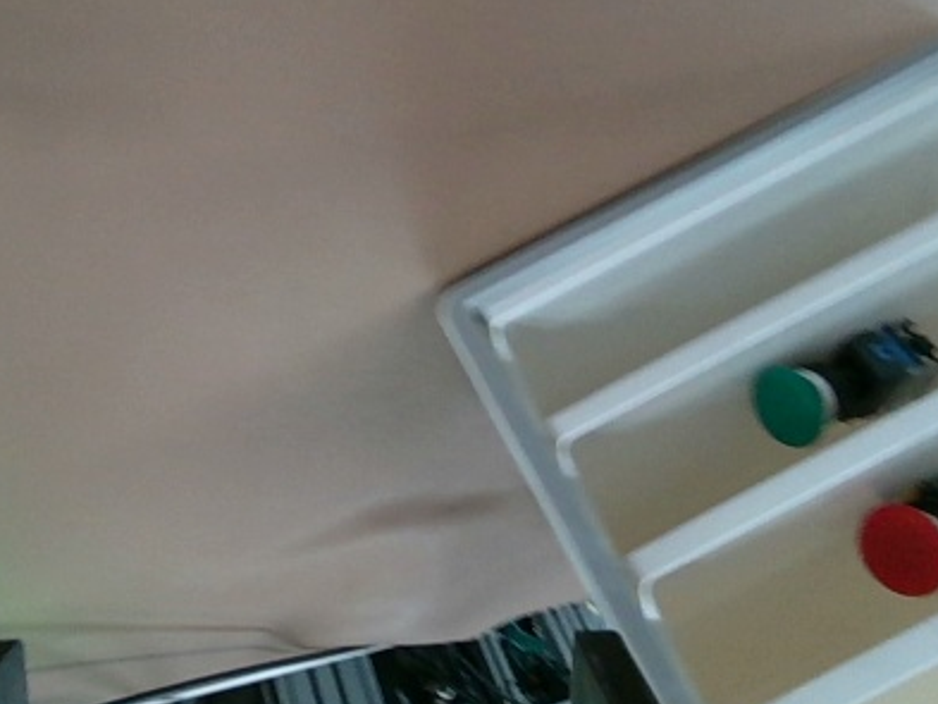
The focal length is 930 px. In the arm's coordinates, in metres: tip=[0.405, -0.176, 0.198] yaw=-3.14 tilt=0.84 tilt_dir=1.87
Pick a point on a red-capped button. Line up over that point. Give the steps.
Red-capped button: pixel (910, 547)
Where the gripper would land: (119, 30)
Error right in the picture ≈ 0.257 m
Error up in the picture ≈ -0.193 m
Picture right, in the arm's axes = (cos(yaw), sin(yaw)) = (cos(-3.14), sin(-3.14)) = (-1.000, -0.002)
Picture up, in the arm's axes = (-sin(yaw), cos(yaw)) = (0.002, -1.000)
Move = error right × picture right + error up × picture up = 0.257 × (-1.000, -0.002) + (-0.193) × (0.002, -1.000) = (-0.257, 0.192) m
Goal = tip + move = (0.405, -0.176) + (-0.257, 0.192) = (0.148, 0.016) m
Distance to move = √((-0.257)² + 0.192²) = 0.321 m
Lined up before moving (within 0.02 m)? 0.321 ≥ 0.02, so no
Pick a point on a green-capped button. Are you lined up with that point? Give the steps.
Green-capped button: pixel (791, 404)
Where the gripper would land: (119, 30)
Error right in the picture ≈ 0.242 m
Error up in the picture ≈ -0.178 m
Picture right, in the arm's axes = (cos(yaw), sin(yaw)) = (cos(-3.14), sin(-3.14)) = (-1.000, -0.002)
Picture up, in the arm's axes = (-sin(yaw), cos(yaw)) = (0.002, -1.000)
Move = error right × picture right + error up × picture up = 0.242 × (-1.000, -0.002) + (-0.178) × (0.002, -1.000) = (-0.242, 0.178) m
Goal = tip + move = (0.405, -0.176) + (-0.242, 0.178) = (0.163, 0.002) m
Distance to move = √((-0.242)² + 0.178²) = 0.300 m
Lined up (within 0.02 m)? 0.300 ≥ 0.02, so no
